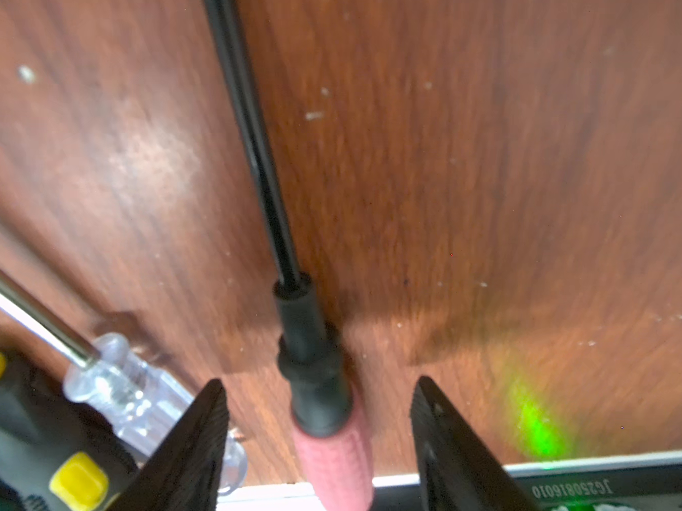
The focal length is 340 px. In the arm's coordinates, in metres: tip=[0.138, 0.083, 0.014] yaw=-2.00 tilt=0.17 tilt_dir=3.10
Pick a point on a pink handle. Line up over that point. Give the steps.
Pink handle: pixel (335, 458)
Spot straight below the gripper: (330, 402)
Gap right in the image ≈ 0.001 m
Gap up in the image ≈ -0.009 m
Image right, in the arm's axes = (cos(yaw), sin(yaw)) = (cos(-2.00), sin(-2.00)) = (-0.416, -0.909)
Image up, in the arm's axes = (-sin(yaw), cos(yaw)) = (0.909, -0.416)
Move = gap right × image right + gap up × image up = 0.001 × (-0.416, -0.909) + (-0.009) × (0.909, -0.416) = (-0.009, 0.003) m
Goal = tip + move = (0.138, 0.083) + (-0.009, 0.003) = (0.129, 0.086) m
Distance to move = √((-0.009)² + 0.003²) = 0.009 m
Already lined up (within 0.02 m)? 0.009 < 0.02, so yes
